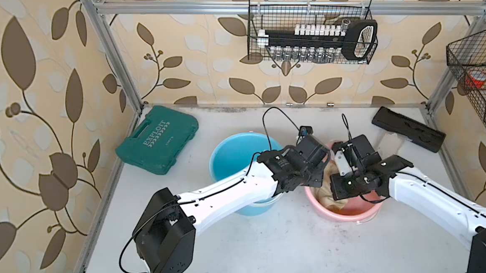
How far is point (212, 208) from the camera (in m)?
0.49
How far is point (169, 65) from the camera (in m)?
1.11
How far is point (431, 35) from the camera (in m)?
1.02
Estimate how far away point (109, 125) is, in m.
1.07
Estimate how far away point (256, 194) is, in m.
0.54
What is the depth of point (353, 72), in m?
1.14
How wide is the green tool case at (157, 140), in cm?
25.0
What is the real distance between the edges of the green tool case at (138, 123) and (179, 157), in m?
0.22
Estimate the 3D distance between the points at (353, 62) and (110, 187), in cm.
89.2
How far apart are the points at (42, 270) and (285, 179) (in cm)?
65.7
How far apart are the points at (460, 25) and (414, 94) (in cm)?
30.4
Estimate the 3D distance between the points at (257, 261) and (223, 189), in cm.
43.3
